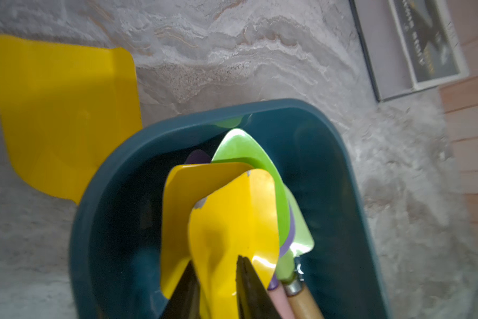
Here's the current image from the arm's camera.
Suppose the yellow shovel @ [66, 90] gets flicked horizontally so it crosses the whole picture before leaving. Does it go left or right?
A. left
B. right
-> B
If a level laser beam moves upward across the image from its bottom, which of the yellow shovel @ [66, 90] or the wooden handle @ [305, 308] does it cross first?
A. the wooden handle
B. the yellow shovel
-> A
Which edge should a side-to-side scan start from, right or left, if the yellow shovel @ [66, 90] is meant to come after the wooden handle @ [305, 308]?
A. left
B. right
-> B
